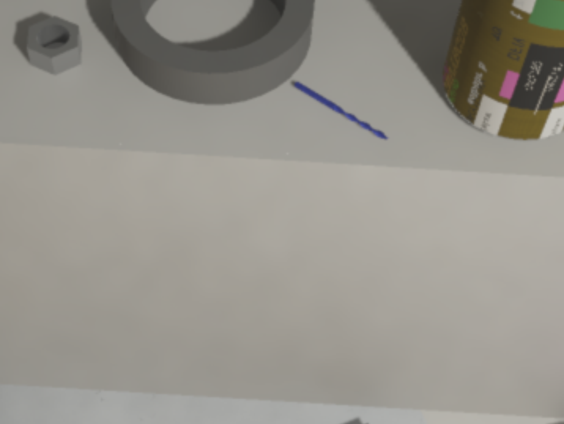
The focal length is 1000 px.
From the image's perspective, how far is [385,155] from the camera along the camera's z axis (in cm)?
49.9

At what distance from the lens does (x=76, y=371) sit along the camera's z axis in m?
0.72

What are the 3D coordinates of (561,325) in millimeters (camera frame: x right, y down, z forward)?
(173, 70, 625)

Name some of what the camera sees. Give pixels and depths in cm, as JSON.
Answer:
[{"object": "can", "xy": [544, 3], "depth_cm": 42.6}]

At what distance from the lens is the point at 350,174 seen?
502 millimetres

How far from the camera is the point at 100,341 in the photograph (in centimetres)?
67.4

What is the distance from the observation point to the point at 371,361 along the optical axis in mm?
681

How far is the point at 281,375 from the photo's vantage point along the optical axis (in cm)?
70.7

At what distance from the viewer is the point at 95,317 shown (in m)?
0.65

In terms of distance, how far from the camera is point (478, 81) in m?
0.48
